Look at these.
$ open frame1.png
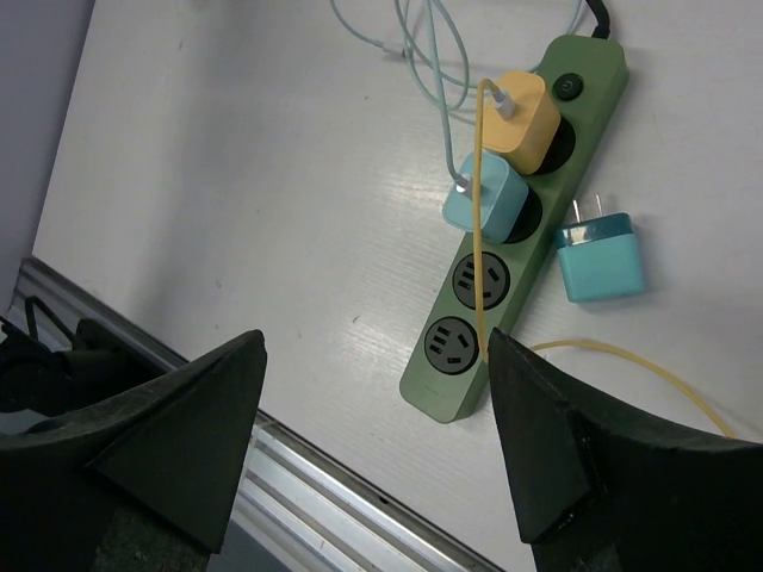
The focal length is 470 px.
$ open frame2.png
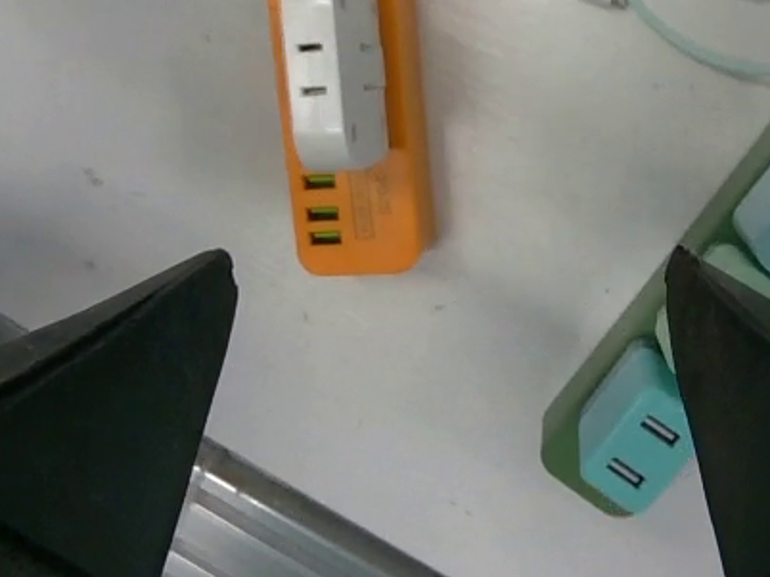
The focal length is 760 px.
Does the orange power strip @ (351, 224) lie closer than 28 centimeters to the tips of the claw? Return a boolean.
True
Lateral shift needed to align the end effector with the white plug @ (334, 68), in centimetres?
Left: 3.6 centimeters
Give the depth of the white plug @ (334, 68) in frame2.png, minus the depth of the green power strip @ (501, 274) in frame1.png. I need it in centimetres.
-6.3 centimeters
